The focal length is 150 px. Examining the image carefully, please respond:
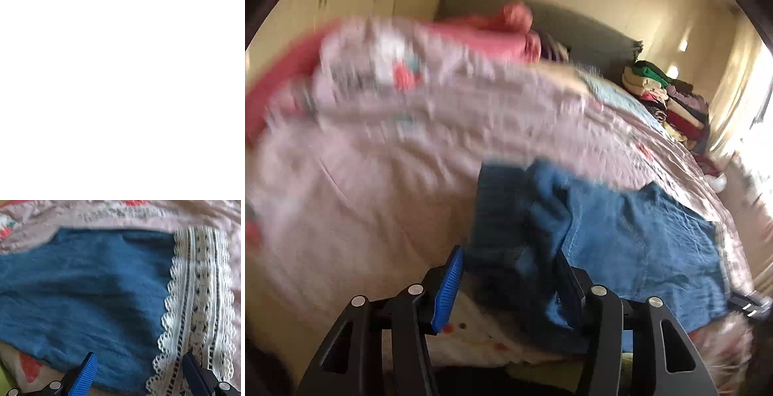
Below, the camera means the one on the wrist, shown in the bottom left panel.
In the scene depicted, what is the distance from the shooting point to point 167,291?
0.511ft

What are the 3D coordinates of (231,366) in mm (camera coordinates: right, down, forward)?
(92, 55, 94)

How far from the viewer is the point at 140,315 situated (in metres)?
0.146

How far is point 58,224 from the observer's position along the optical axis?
0.361 meters

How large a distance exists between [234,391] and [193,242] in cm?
17.8

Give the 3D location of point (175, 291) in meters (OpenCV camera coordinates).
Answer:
(0.057, -0.007, 0.153)

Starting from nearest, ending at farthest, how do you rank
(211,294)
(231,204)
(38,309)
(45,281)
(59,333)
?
(211,294) < (59,333) < (38,309) < (45,281) < (231,204)

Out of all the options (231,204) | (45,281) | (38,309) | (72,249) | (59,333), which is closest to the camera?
(59,333)

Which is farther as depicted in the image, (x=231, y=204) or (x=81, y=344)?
(x=231, y=204)

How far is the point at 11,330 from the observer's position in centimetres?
17.8

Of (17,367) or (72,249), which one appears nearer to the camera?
(17,367)

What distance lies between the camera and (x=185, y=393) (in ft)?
0.319

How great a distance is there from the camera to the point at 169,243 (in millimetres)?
200

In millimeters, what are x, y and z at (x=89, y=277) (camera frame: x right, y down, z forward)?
(-38, -27, 191)

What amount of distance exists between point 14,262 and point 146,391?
34.0 cm

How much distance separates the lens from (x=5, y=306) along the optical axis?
0.210m

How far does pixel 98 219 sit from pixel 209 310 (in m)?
0.297

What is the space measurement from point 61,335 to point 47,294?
0.209 feet

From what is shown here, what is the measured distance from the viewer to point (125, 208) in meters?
0.330

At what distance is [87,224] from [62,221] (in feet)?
0.396

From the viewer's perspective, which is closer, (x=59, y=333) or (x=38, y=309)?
(x=59, y=333)

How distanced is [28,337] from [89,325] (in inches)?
3.42
